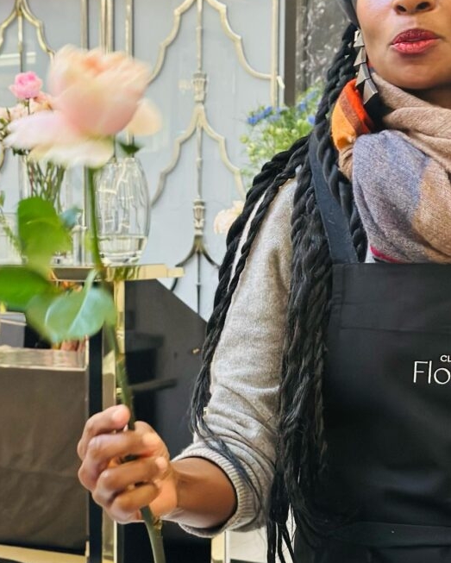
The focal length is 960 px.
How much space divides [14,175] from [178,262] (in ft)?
2.94

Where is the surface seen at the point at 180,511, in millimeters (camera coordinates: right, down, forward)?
(-39, 202, 842)

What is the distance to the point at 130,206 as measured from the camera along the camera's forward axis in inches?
97.3

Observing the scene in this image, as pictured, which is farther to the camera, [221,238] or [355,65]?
[221,238]

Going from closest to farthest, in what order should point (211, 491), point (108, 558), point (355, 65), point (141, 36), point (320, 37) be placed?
point (211, 491)
point (355, 65)
point (108, 558)
point (320, 37)
point (141, 36)

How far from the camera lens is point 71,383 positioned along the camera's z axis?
241 centimetres

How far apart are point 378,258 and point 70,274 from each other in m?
1.39

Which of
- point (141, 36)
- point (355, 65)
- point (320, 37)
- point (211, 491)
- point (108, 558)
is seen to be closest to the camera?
point (211, 491)

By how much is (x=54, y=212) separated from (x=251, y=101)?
3133 mm

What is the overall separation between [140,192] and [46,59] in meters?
1.69

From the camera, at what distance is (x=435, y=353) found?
91cm

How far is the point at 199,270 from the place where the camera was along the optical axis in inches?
142

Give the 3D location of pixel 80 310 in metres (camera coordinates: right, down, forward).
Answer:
(-0.06, 0.01, 0.43)

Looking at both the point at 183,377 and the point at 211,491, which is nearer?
the point at 211,491

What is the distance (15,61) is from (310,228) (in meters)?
3.30

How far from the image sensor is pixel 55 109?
0.47m

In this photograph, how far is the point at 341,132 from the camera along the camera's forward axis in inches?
39.2

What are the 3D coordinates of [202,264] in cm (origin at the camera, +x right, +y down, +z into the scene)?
(-9, -6, 362)

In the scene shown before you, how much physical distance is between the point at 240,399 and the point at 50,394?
5.13 feet

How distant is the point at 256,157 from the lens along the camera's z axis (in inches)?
102

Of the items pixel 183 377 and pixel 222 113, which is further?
pixel 222 113

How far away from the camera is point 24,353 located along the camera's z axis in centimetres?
248

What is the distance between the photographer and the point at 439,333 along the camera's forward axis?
0.92m
